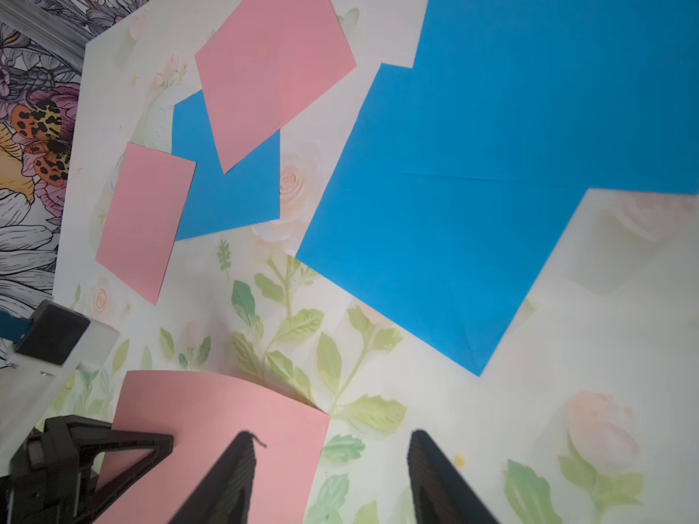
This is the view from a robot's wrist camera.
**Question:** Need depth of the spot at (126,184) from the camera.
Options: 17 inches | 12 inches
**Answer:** 17 inches

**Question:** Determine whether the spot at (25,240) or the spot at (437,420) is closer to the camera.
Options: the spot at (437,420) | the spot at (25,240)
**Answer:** the spot at (437,420)

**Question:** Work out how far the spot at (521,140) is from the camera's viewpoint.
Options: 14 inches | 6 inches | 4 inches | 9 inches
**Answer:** 9 inches

